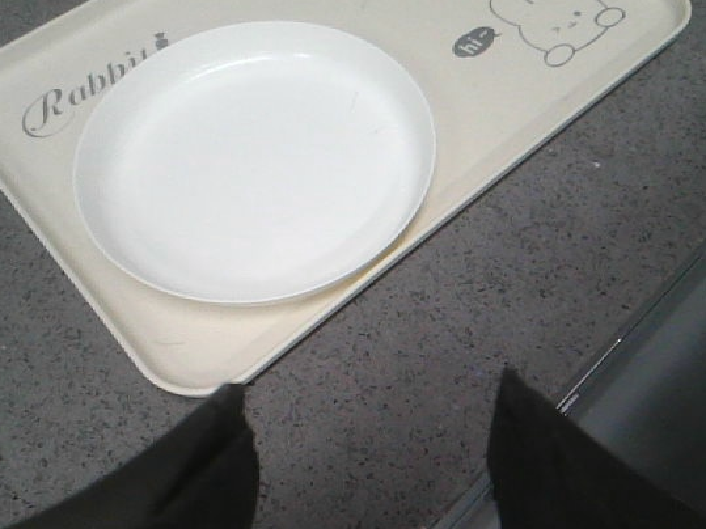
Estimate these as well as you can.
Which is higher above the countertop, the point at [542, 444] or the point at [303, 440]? the point at [542, 444]
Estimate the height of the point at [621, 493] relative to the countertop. 18.8 centimetres
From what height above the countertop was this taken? 27.3 centimetres
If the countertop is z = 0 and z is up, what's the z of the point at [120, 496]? 19.4 centimetres
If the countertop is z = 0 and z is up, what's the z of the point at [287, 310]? 0.0 centimetres
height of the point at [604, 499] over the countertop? 19.0 centimetres
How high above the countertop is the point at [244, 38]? 1.6 centimetres
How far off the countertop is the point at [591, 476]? 18.5 centimetres
